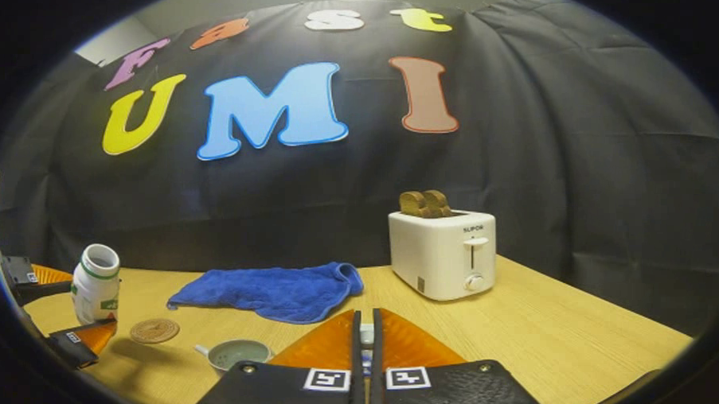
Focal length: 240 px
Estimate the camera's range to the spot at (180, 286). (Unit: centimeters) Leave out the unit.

39.1

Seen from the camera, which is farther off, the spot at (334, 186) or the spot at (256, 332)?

spot at (334, 186)

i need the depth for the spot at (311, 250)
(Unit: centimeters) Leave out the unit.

50.0

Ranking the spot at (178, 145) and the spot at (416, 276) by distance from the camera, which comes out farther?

spot at (178, 145)

